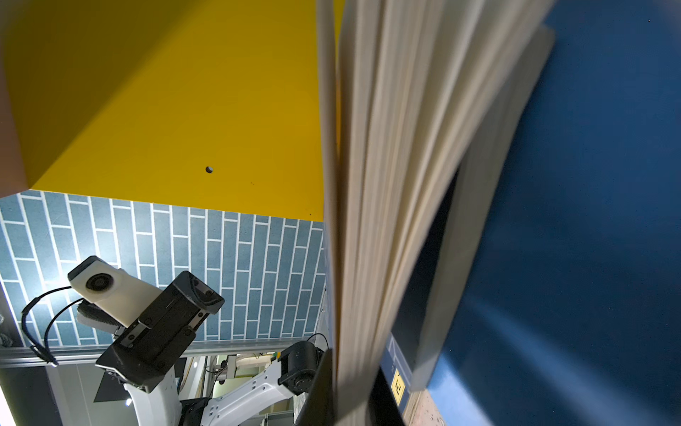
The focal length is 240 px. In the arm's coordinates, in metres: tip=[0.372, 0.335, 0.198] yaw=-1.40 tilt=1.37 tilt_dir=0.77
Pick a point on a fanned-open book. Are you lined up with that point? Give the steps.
Fanned-open book: at (415, 74)
Where the gripper would land if lowered straight down: (408, 359)
Error right in the image: about 0.078 m
Error up in the image: about 0.050 m
Image right, in the arm's axes = (cos(yaw), sin(yaw)) = (cos(-1.40), sin(-1.40)) = (0.170, -0.985)
Image up, in the arm's axes = (-sin(yaw), cos(yaw)) = (0.985, 0.170)
Move = error right * image right + error up * image up = 0.078 * (0.170, -0.985) + 0.050 * (0.985, 0.170) = (0.063, -0.068) m
New position = tip + move = (0.372, 0.335) + (0.063, -0.068) = (0.435, 0.267) m
Distance to move = sqrt(0.063^2 + (-0.068)^2) = 0.093 m
Lined up (within 0.02 m)? 0.093 >= 0.02, so no
